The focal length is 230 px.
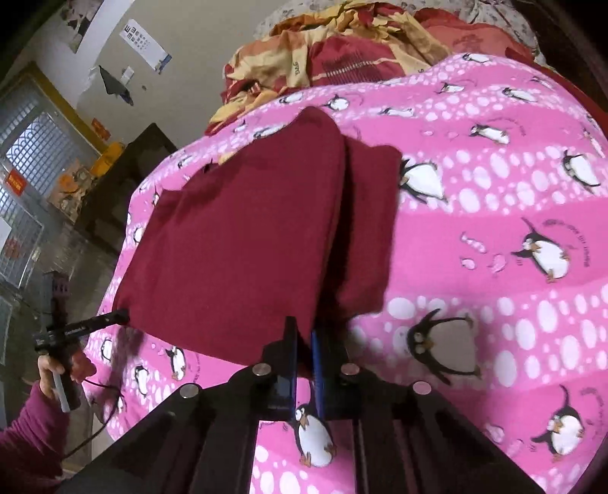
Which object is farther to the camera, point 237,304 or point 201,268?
point 201,268

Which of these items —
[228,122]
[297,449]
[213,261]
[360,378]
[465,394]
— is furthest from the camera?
[228,122]

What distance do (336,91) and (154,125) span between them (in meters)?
1.739

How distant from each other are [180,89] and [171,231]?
148.9cm

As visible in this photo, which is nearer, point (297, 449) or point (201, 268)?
point (297, 449)

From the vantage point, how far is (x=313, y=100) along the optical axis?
13.46 inches

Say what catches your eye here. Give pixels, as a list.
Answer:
- eye chart [146,44]

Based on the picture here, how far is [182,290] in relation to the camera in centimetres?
21.7

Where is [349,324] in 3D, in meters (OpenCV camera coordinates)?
(0.035, 0.045, 0.160)

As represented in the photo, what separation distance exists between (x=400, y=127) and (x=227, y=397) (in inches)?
10.62

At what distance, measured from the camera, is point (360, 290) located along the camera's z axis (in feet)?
0.488

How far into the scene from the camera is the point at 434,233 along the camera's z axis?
16.3 cm

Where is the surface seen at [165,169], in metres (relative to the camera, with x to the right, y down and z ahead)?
(-0.302, -0.205, 0.429)

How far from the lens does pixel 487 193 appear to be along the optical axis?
14.9cm

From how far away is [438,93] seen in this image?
22.5cm

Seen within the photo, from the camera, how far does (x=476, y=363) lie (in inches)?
4.17

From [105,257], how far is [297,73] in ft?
7.995

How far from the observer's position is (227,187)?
25.6 centimetres
